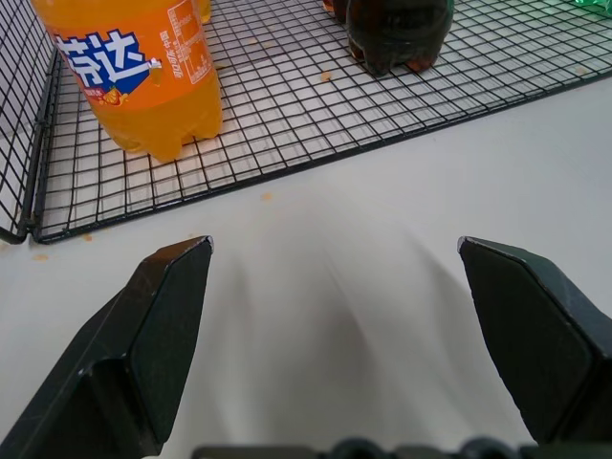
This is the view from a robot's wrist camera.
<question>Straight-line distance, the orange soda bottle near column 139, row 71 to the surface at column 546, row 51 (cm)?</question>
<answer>25.4 cm</answer>
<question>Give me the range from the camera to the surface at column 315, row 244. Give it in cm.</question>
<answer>15.5 cm</answer>
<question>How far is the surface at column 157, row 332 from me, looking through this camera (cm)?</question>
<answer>6.8 cm</answer>
